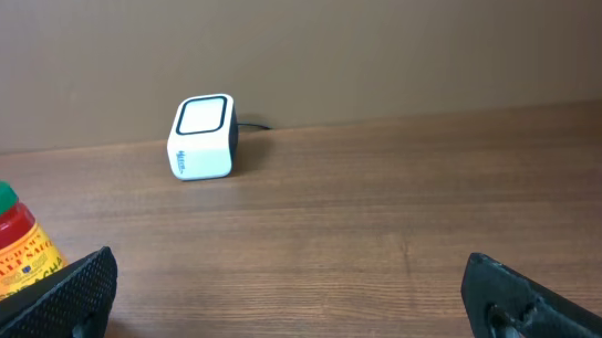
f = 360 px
The remaining forward travel before the fingers are even with the bottle near (9,254) is 11 centimetres.
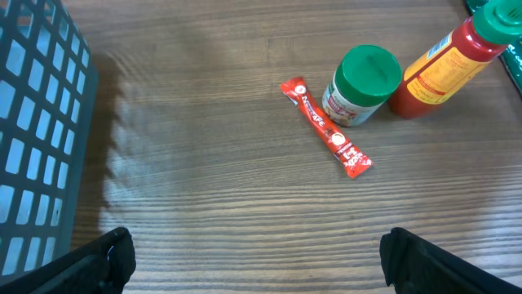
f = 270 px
The remaining forward travel before the fingers are even with the red packet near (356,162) is 21 centimetres.
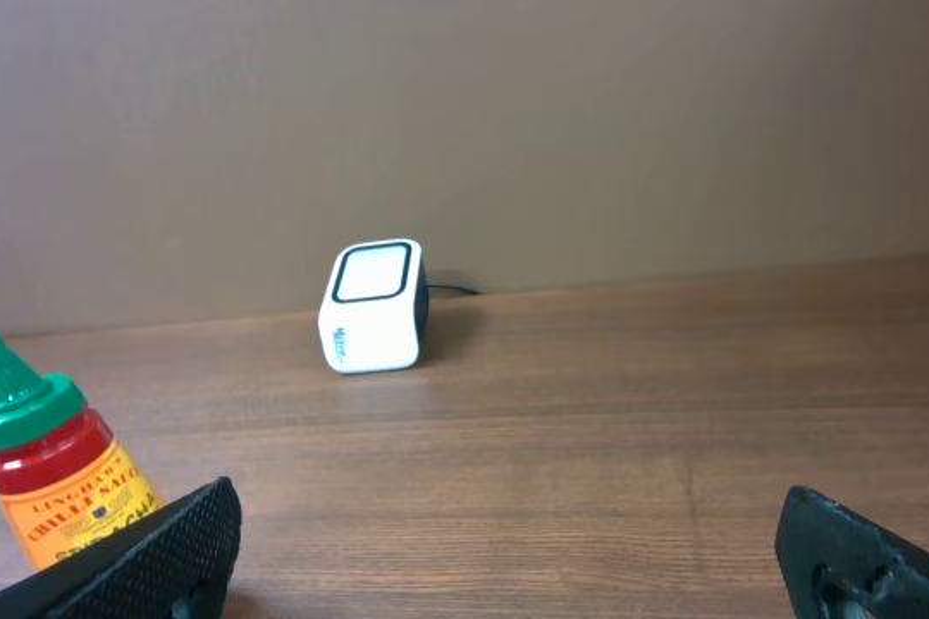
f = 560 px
The remaining forward travel before the fingers are even with the bottle is 11 centimetres.
